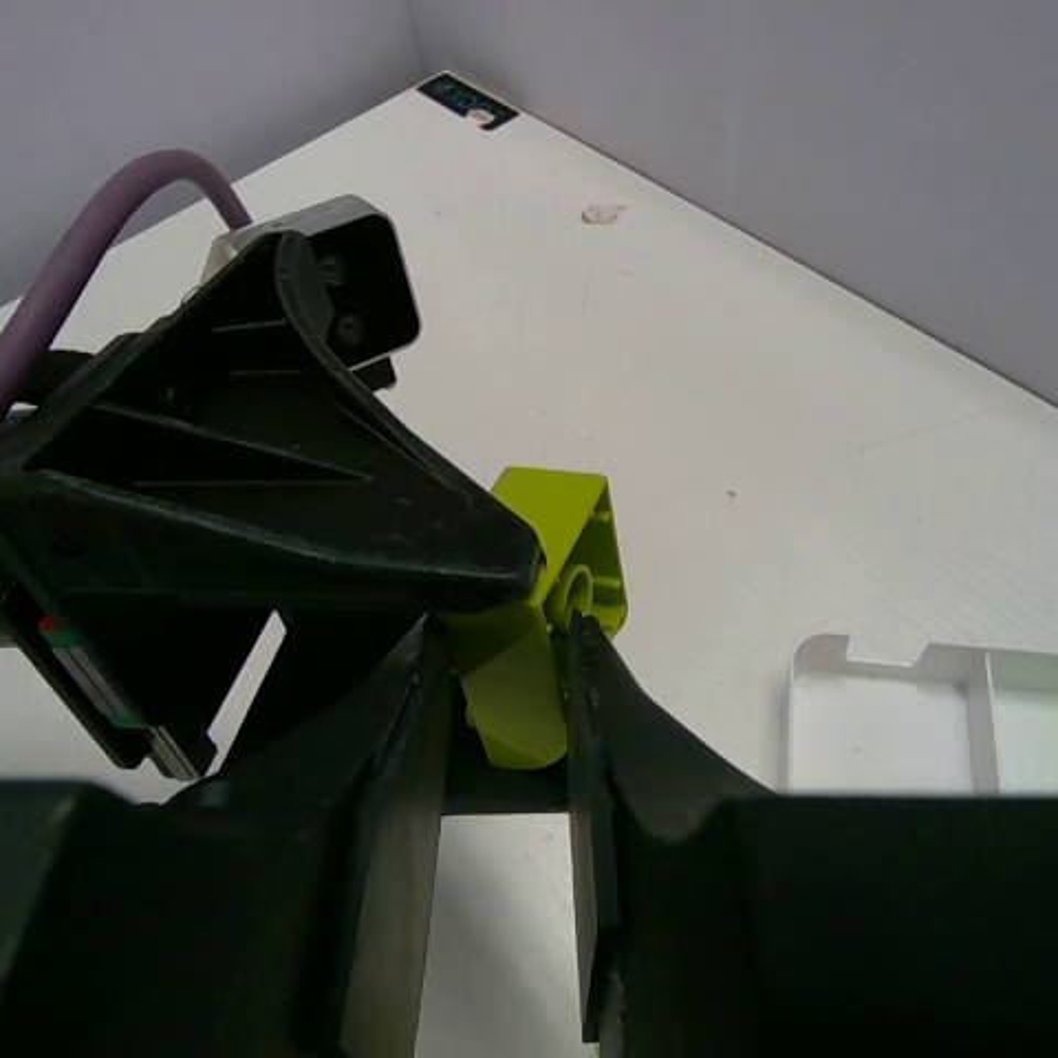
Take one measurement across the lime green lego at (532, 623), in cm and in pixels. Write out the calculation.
Actual span ≈ 5.3 cm
Edge pixels: (486, 752), (587, 475)
Apparent span = √((587 - 486)² + (752 - 475)²) = 295 px
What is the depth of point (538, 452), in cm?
49.7
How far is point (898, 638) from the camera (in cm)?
40.4
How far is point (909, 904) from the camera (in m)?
0.030
